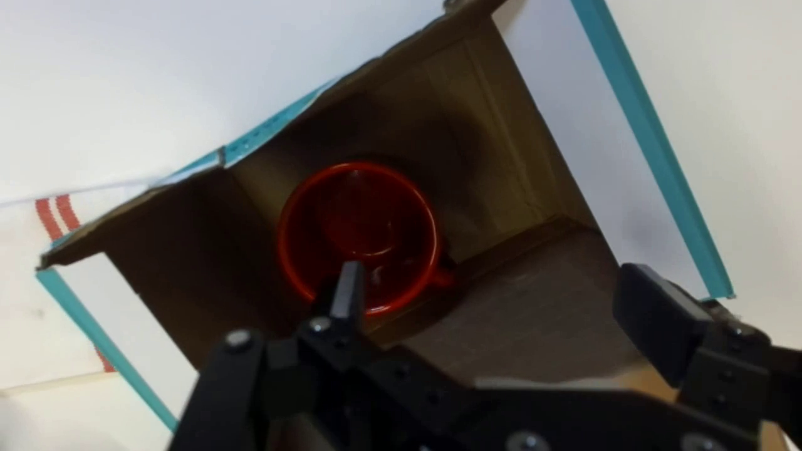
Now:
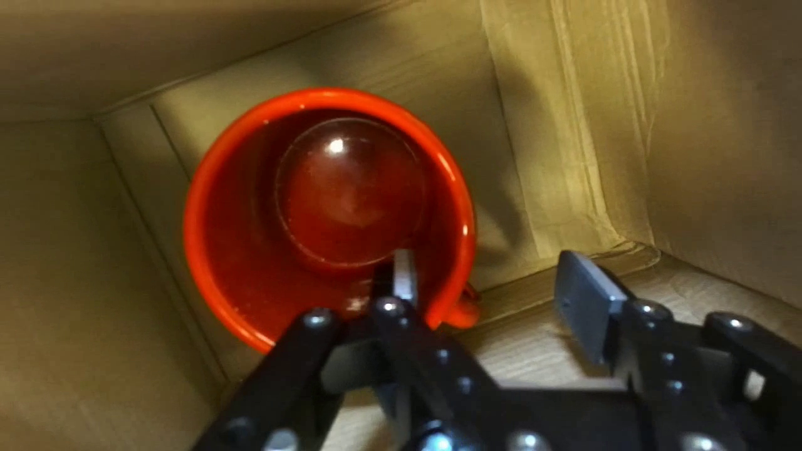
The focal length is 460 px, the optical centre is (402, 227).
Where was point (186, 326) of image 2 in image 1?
[270, 311]
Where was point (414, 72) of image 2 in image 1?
[395, 125]
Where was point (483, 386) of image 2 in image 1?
on the gripper
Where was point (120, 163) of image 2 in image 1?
[215, 211]
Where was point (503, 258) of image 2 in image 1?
[476, 238]
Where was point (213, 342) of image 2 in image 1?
[289, 320]
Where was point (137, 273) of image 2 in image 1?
[238, 280]
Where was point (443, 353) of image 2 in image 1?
on the gripper
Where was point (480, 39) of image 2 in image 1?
[435, 98]
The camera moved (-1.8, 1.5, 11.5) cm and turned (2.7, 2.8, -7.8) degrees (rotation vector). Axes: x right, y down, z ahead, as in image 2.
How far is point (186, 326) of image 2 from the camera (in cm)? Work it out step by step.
Same point in image 1: (270, 311)
Lens distortion: small
Without the rotation = (270, 311) rotated by (-2.7, -2.8, 7.8) degrees = (232, 314)
Shift in x = 232 - 186 = 46 px
Pixels from centre = 232 - 402 = -170 px
Depth = (focal length * move right - pixels from centre * move ahead) / shift = (460 * (-1.8) - (-170) * 11.5) / 46 = (-828 - (-1955)) / 46 = 1127 / 46 = 24.5 cm
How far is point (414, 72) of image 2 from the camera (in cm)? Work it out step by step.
Same point in image 1: (395, 125)
Lens distortion: small
Without the rotation = (395, 125) rotated by (-2.7, -2.8, 7.8) degrees = (385, 146)
Shift in y = 146 - 72 = 74 px
Pixels from centre = 146 - 227 = -81 px
Depth = (focal length * move down - pixels from centre * move ahead) / shift = (460 * 1.5 - (-81) * 11.5) / 74 = (690 - (-931.5)) / 74 = 1621.5 / 74 = 21.9 cm
